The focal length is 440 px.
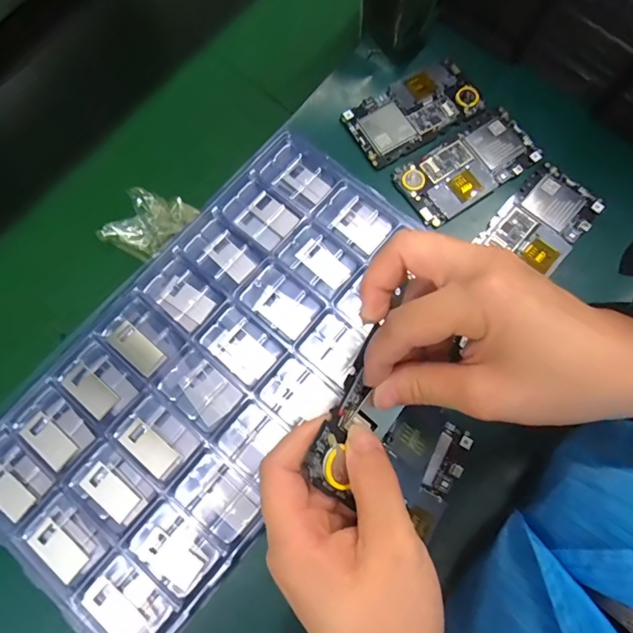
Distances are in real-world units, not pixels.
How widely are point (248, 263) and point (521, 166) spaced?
0.26 m

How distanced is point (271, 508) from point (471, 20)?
46.6 cm

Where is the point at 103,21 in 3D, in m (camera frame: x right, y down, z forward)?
(-0.288, -0.399, 0.591)

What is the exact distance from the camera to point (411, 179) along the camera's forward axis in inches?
15.47

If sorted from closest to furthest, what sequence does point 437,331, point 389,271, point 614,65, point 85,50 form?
1. point 437,331
2. point 389,271
3. point 614,65
4. point 85,50

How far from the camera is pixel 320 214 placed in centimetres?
37.0

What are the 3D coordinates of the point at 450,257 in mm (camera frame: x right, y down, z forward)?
(59, -26, 191)

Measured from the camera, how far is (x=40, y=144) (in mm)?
628

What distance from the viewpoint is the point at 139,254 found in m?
0.39

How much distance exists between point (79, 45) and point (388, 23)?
17.82 inches

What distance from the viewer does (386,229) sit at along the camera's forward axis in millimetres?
374

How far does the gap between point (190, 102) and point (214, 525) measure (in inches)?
21.72

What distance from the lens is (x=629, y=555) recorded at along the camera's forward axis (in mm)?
191

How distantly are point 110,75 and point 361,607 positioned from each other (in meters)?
0.72

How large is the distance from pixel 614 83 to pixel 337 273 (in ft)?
0.94

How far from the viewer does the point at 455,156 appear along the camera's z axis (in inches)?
15.67

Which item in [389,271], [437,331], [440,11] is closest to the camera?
[437,331]

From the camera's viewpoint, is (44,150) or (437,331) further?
(44,150)

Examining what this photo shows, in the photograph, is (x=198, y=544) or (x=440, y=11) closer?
(x=198, y=544)

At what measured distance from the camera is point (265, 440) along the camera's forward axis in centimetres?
33.4

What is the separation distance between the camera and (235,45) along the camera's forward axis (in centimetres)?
55.1

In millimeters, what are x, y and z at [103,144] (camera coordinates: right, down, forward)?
(-316, -254, 647)

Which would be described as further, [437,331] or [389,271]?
[389,271]
